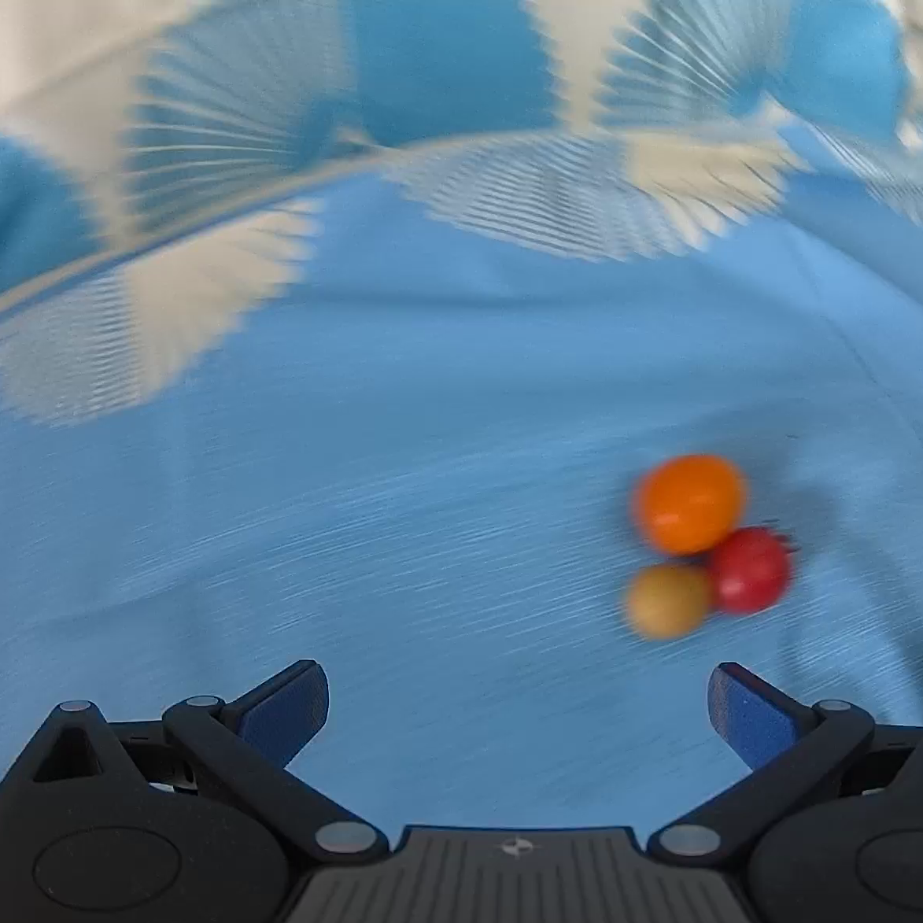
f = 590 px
Prompt: Find an orange fruit. Give the pixel, then the depth in cm.
Response: column 690, row 502, 18.5 cm

Prompt: For a two-finger grasp, how wide is the small yellow-brown fruit @ column 669, row 603, in cm?
Response: 2.9 cm

Prompt: Point to a red fruit, then give the depth in cm.
Response: column 751, row 571, 18.1 cm

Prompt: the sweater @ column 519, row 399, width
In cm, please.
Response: not found

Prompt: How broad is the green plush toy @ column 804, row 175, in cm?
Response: green plush toy not visible

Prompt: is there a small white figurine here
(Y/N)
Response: N

